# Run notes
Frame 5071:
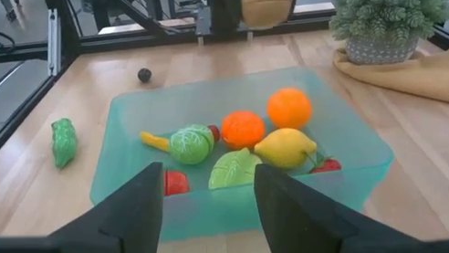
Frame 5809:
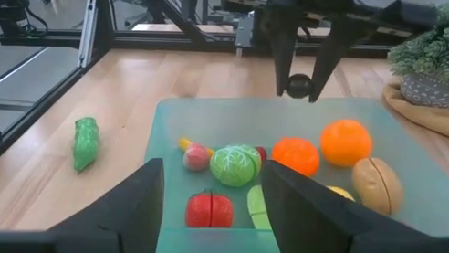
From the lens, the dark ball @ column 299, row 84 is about 27 cm away.
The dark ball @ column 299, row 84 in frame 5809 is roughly 2 cm across.
